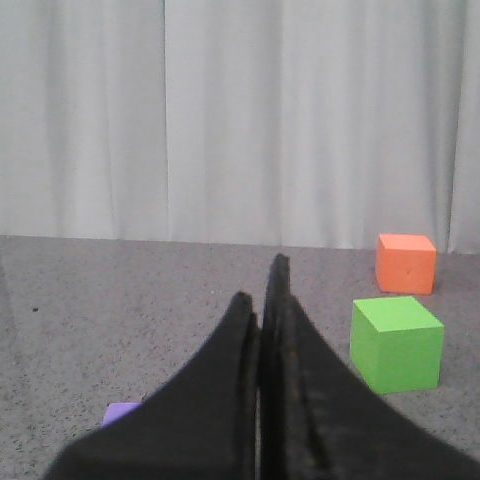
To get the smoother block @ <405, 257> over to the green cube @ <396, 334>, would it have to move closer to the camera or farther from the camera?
closer
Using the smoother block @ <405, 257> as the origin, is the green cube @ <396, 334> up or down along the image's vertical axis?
down
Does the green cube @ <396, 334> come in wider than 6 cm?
yes
